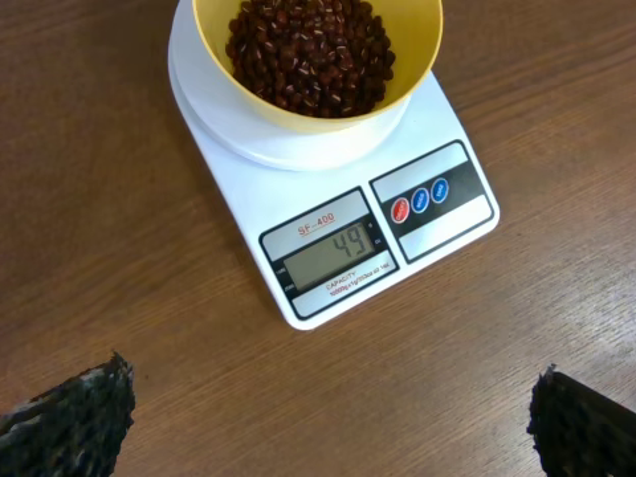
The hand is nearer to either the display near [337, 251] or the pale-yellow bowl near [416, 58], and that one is the display.
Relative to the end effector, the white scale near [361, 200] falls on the right.
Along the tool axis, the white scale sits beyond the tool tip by 7 inches.
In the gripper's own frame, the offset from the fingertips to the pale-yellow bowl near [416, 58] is 2 inches right, 2 inches up and 7 inches forward.
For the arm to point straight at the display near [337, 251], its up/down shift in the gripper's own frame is 2 inches down.
